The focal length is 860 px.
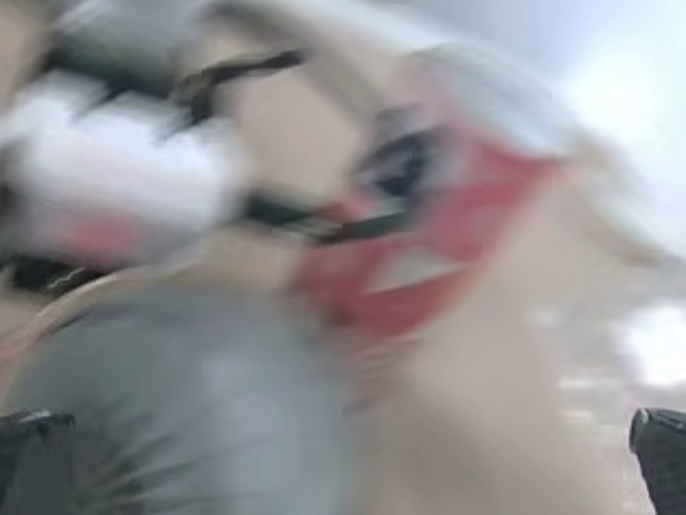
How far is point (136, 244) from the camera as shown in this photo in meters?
0.200

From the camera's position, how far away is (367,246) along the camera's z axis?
329 millimetres

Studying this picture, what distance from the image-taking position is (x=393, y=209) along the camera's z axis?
320mm

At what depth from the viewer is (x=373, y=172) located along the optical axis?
325mm

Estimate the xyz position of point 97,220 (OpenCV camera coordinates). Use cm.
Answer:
(-5.6, -0.8, 19.4)

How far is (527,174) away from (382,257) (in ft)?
0.196

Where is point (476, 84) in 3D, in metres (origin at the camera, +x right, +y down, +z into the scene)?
(0.050, -0.065, 0.341)

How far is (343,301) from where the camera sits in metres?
0.340

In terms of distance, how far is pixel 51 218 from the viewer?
0.634 ft

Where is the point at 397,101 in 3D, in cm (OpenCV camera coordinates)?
(1.9, -5.6, 32.3)

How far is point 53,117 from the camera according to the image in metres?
0.197

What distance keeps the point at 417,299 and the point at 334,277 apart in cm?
3.4

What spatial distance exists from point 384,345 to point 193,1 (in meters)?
0.159

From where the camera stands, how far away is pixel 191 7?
0.258m

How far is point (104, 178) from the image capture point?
19.1 centimetres
